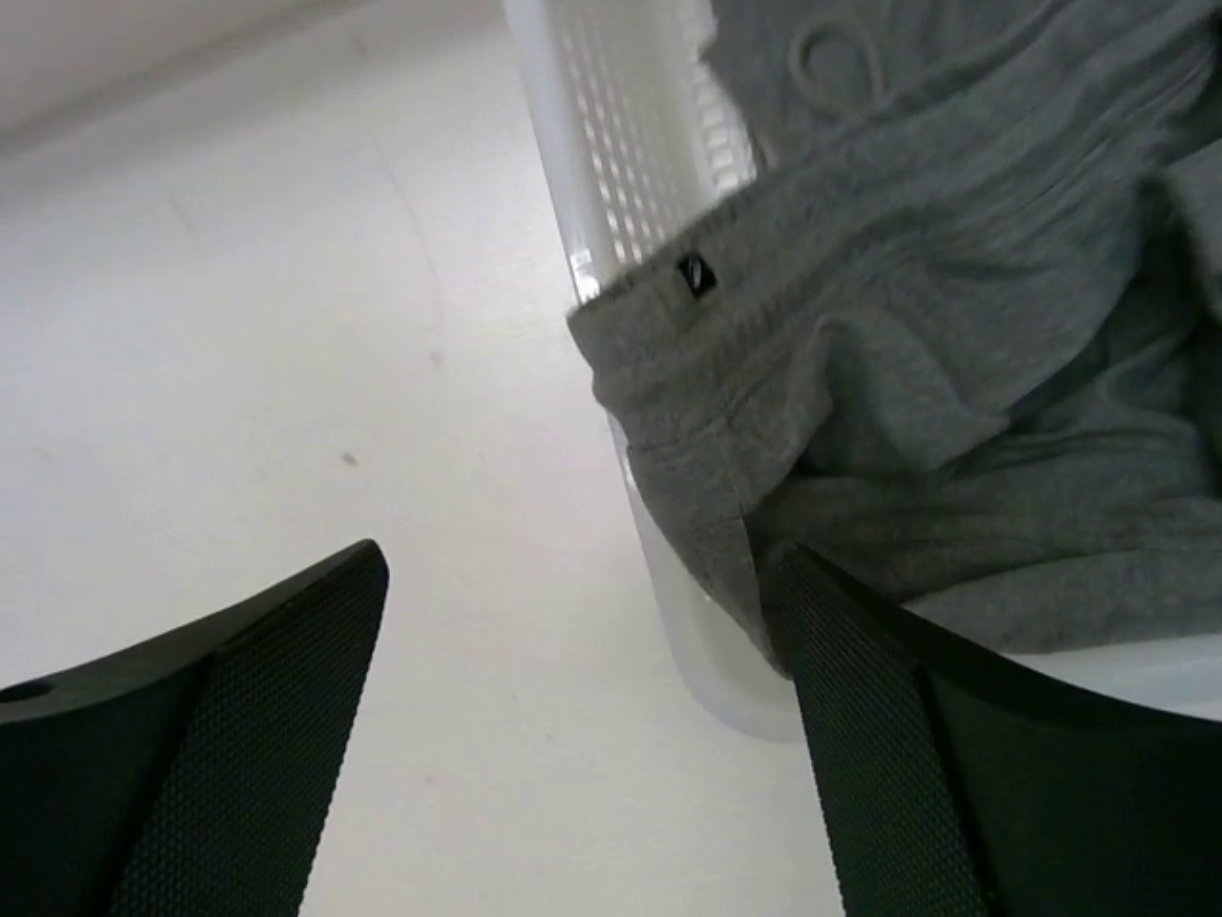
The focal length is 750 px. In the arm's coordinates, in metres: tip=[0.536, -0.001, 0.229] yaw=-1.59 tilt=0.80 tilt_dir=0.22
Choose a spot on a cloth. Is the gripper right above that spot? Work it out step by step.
Cloth: at (919, 371)
Where the gripper would land: (655, 495)
Gap right in the picture ~ 0.078 m
Gap up in the picture ~ 0.039 m
Picture right, in the arm's axes = (cos(yaw), sin(yaw)) = (cos(-1.59), sin(-1.59)) = (-0.019, -1.000)
Picture up, in the arm's axes = (-sin(yaw), cos(yaw)) = (1.000, -0.019)
Move = gap right * picture right + gap up * picture up = 0.078 * (-0.019, -1.000) + 0.039 * (1.000, -0.019) = (0.038, -0.079) m
Goal = tip + move = (0.536, -0.001) + (0.038, -0.079) = (0.574, -0.080) m
Distance to move = sqrt(0.038**2 + (-0.079)**2) = 0.088 m
Lined up (within 0.02 m)? 0.088 >= 0.02, so no
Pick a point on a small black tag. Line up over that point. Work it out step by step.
Small black tag: at (694, 268)
Where the gripper would land: (655, 495)
Gap right in the picture ~ 0.008 m
Gap up in the picture ~ 0.069 m
Picture right, in the arm's axes = (cos(yaw), sin(yaw)) = (cos(-1.59), sin(-1.59)) = (-0.019, -1.000)
Picture up, in the arm's axes = (-sin(yaw), cos(yaw)) = (1.000, -0.019)
Move = gap right * picture right + gap up * picture up = 0.008 * (-0.019, -1.000) + 0.069 * (1.000, -0.019) = (0.069, -0.009) m
Goal = tip + move = (0.536, -0.001) + (0.069, -0.009) = (0.605, -0.010) m
Distance to move = sqrt(0.069**2 + (-0.009)**2) = 0.070 m
Lined up before moving (within 0.02 m)? 0.070 >= 0.02, so no
